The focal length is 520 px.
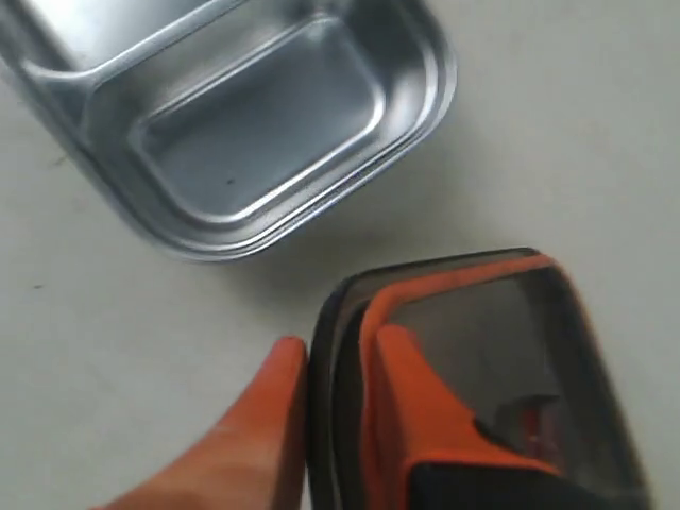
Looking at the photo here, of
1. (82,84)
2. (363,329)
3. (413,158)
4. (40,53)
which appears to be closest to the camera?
(363,329)

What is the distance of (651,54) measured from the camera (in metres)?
0.300

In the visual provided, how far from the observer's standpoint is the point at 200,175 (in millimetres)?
251

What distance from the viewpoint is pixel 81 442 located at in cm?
24.4

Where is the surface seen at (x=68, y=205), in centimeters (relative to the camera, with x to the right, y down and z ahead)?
(-12.4, -1.3, 24.3)

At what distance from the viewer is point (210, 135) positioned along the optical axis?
252 millimetres

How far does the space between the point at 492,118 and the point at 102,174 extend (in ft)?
0.640

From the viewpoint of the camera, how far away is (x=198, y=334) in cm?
25.3

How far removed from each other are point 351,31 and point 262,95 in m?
0.054

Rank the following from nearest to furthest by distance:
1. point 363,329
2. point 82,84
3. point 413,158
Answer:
point 363,329
point 82,84
point 413,158

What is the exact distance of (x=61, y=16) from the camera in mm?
239

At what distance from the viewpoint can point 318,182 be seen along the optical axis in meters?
0.258

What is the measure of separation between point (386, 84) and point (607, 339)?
0.183 meters

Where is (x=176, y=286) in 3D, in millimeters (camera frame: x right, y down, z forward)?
(-77, 25, 251)

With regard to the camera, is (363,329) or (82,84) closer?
(363,329)

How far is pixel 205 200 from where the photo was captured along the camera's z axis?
25.2 centimetres

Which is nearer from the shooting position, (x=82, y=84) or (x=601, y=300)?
(x=82, y=84)

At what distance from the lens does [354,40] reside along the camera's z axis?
10.31 inches

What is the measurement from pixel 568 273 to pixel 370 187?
0.120m

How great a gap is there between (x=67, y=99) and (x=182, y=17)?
0.243 ft

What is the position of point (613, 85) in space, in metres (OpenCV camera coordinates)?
(0.153, -0.083, 0.295)

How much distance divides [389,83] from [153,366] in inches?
6.98

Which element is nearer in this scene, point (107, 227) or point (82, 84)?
point (82, 84)
